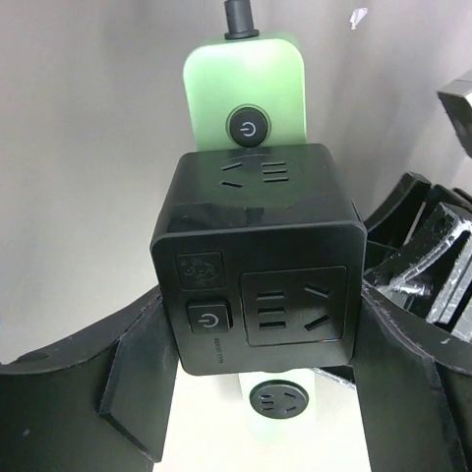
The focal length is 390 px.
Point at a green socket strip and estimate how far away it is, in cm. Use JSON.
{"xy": [245, 88], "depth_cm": 12.9}
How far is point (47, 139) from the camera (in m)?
0.21
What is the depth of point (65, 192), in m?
0.22
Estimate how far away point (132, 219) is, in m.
0.23
